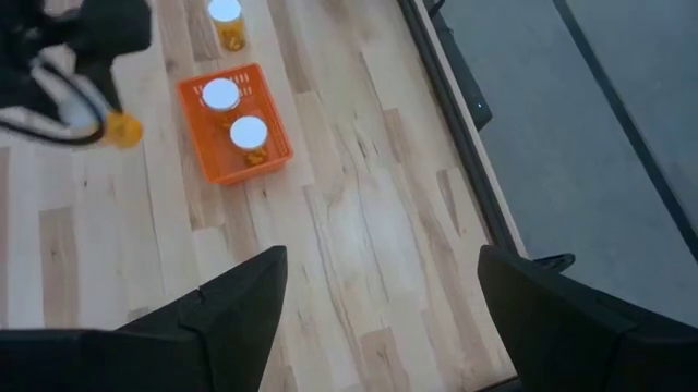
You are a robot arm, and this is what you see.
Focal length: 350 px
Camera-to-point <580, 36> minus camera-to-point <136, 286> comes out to 1.355 m.
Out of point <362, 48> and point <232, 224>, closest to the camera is point <232, 224>.
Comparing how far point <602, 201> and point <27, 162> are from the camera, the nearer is point <27, 162>.
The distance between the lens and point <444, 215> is 0.515 m.
